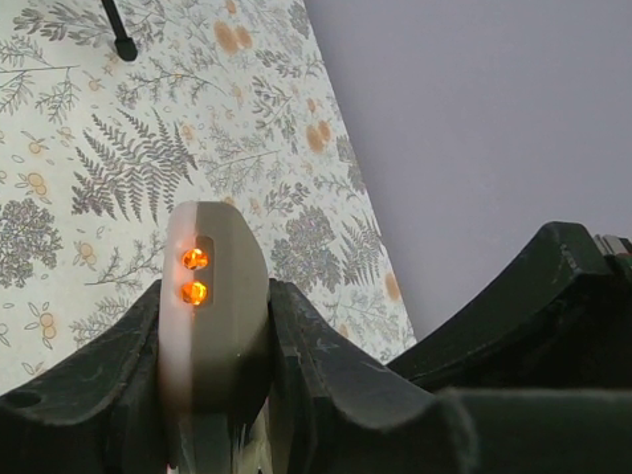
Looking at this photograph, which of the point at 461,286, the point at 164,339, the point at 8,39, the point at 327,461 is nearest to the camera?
the point at 327,461

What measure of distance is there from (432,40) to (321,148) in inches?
8.62

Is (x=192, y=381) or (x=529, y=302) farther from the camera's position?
(x=529, y=302)

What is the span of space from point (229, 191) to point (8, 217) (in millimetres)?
244

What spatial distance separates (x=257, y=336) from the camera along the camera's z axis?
4.33 inches

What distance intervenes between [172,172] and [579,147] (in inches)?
20.30

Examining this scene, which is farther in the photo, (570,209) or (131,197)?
(570,209)

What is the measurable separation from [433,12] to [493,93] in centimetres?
13.7

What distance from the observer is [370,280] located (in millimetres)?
776

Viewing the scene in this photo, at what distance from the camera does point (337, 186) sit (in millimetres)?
769

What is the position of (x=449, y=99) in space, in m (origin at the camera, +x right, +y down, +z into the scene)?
(0.179, -0.187, 0.802)

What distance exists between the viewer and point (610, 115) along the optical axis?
723 millimetres

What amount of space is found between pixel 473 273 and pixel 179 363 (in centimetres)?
76.8

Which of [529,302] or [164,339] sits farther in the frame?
[529,302]

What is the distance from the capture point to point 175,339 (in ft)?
0.328

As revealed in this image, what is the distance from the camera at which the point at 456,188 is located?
0.818m

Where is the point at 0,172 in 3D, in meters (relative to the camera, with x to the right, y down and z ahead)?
(-0.204, -0.042, 0.344)

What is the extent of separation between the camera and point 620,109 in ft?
2.350

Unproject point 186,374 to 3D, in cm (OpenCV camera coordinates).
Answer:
(-2.3, 2.4, 9.9)

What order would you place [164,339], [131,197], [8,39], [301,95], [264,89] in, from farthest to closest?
[301,95]
[264,89]
[131,197]
[8,39]
[164,339]

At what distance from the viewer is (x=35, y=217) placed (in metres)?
0.358

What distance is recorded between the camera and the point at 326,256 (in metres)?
0.689

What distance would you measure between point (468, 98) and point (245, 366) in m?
0.747
